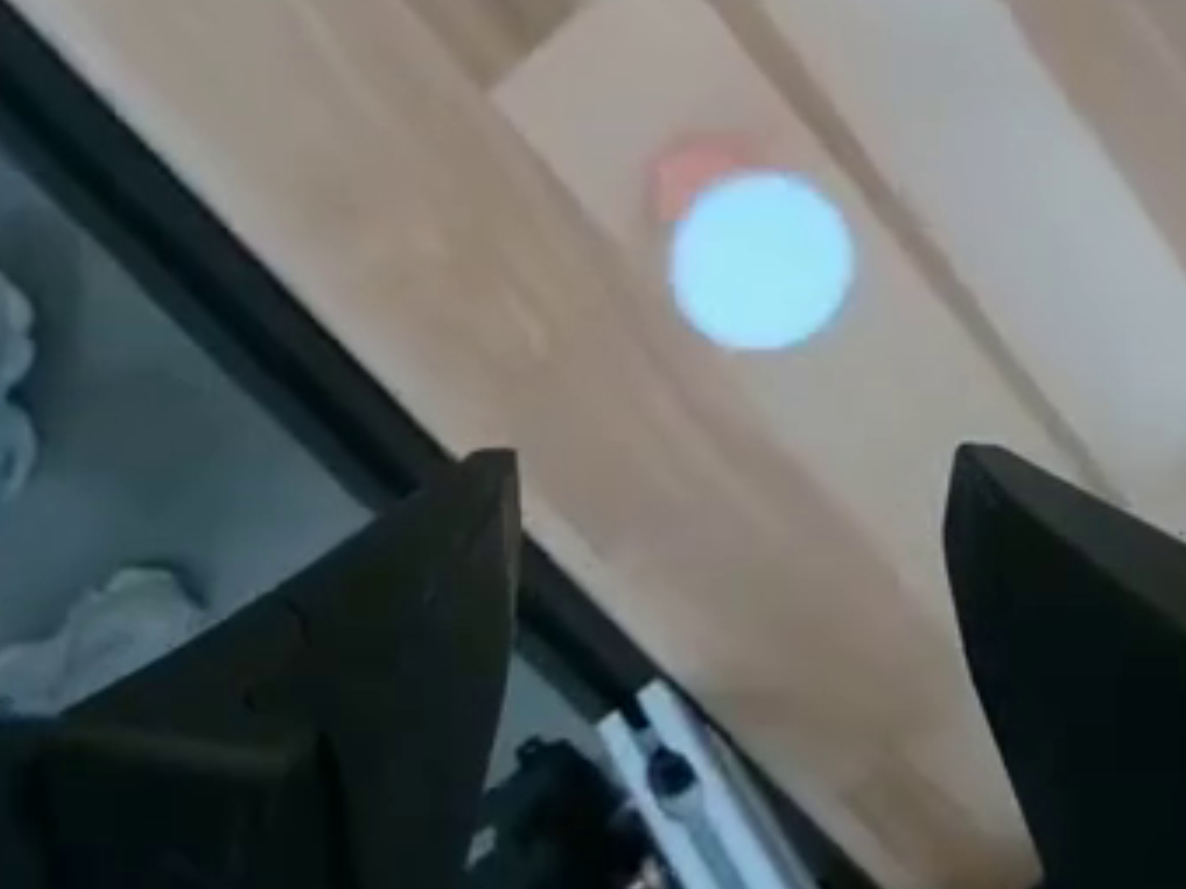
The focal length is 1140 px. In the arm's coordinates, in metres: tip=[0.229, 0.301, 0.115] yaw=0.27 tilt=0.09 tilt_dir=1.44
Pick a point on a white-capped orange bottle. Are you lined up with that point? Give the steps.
White-capped orange bottle: at (764, 253)
Going straight down, the gripper lands at: (686, 326)
Error right in the image: about 0.011 m
Error up in the image: about 0.010 m
Image right, in the arm's axes = (cos(yaw), sin(yaw)) = (cos(0.27), sin(0.27)) = (0.964, 0.267)
Image up, in the arm's axes = (-sin(yaw), cos(yaw)) = (-0.267, 0.964)
Move = error right * image right + error up * image up = 0.011 * (0.964, 0.267) + 0.010 * (-0.267, 0.964) = (0.008, 0.013) m
Target = tip + move = (0.229, 0.301) + (0.008, 0.013) = (0.237, 0.314) m
Length of the move = sqrt(0.008^2 + 0.013^2) = 0.015 m
Lined up (within 0.02 m)? 0.015 < 0.02, so yes
